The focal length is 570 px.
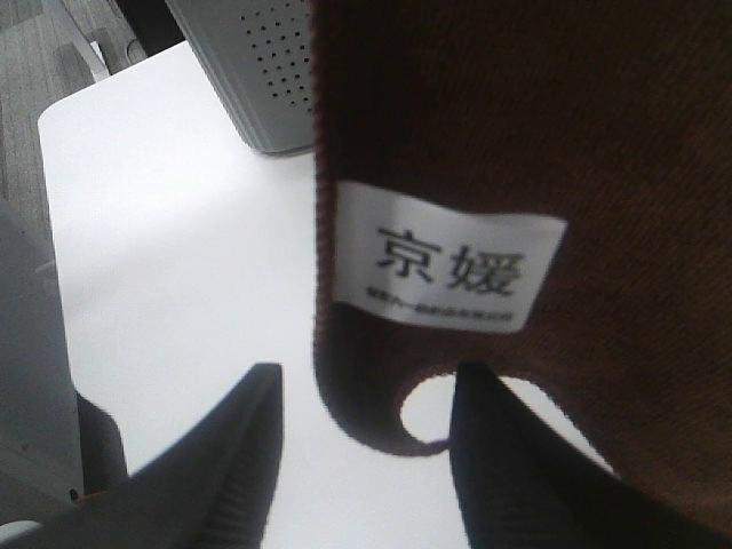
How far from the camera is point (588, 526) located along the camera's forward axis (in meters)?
0.06

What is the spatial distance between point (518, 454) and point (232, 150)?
335 mm

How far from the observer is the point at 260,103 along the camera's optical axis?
0.35 m

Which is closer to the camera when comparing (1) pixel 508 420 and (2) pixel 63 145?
(1) pixel 508 420

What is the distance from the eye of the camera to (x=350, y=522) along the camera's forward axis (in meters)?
0.26

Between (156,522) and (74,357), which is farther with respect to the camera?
(74,357)

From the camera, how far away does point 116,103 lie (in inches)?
16.70

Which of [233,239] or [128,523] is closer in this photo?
[128,523]

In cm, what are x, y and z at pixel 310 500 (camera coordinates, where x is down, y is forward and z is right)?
(11.5, 26.9, -2.6)

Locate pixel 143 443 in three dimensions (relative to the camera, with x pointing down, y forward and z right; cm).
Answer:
(9.8, 30.2, -11.6)

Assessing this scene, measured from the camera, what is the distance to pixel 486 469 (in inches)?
3.70

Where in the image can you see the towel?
(515,113)

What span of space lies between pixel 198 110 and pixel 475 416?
0.36 m

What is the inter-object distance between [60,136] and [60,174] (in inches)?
1.43

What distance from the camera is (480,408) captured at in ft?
0.32

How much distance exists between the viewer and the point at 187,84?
419 millimetres

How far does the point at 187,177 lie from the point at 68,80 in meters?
1.38

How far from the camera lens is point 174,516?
0.214ft
